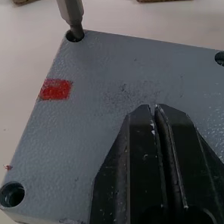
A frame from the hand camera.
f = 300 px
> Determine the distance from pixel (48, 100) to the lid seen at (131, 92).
1 inch
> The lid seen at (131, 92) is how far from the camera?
4 inches
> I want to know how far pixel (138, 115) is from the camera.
4 inches
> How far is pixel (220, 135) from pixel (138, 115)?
1 inch
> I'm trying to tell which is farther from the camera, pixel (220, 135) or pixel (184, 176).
pixel (220, 135)
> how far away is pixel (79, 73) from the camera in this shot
4 inches
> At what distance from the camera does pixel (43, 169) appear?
4 inches
